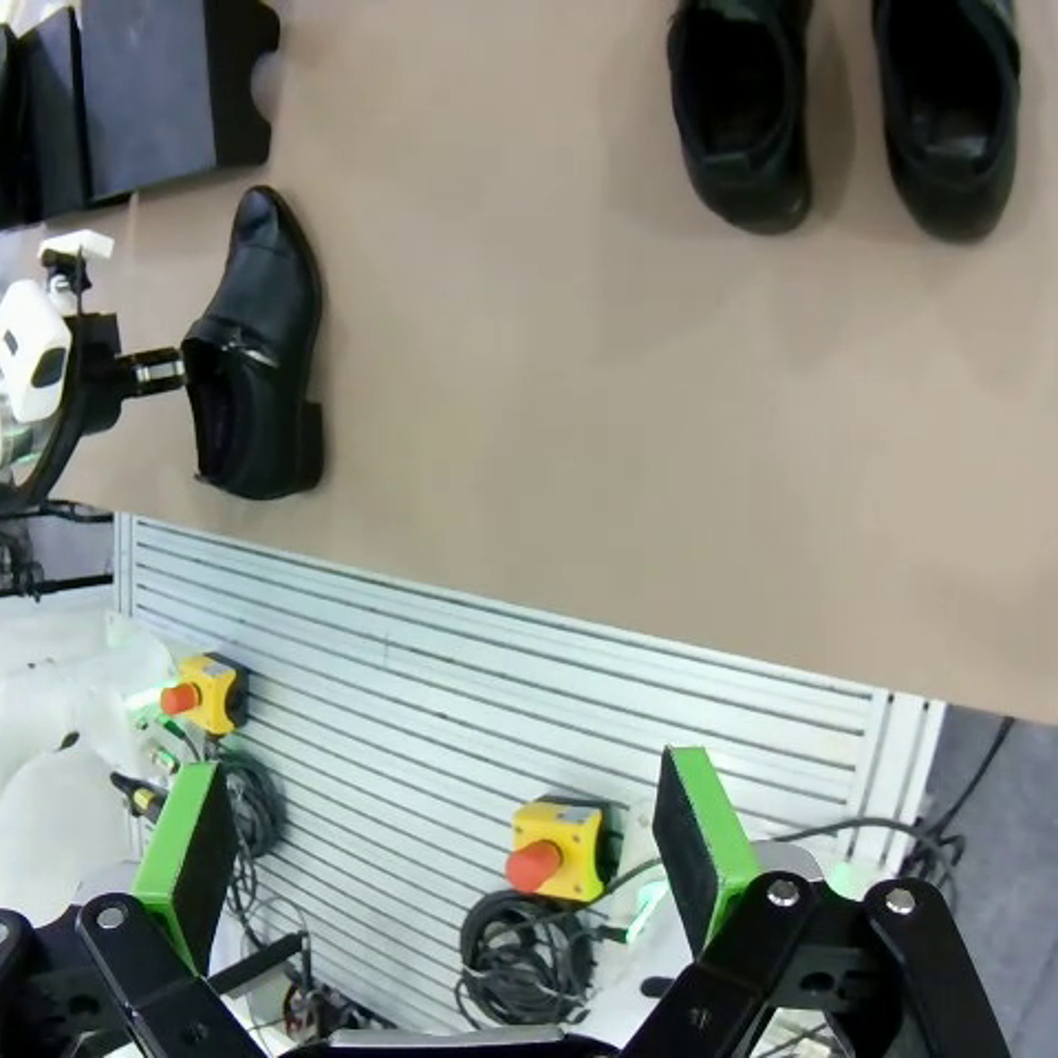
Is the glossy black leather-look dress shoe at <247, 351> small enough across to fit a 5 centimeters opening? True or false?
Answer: False
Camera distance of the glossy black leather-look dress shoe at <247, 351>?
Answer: 59.7 centimeters from the camera.
